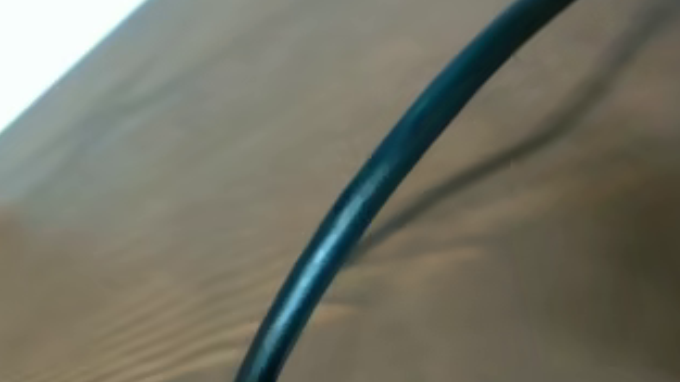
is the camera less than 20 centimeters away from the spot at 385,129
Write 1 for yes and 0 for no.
0
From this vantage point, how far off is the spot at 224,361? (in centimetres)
36.9 centimeters.
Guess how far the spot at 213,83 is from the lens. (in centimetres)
45.0 centimeters.
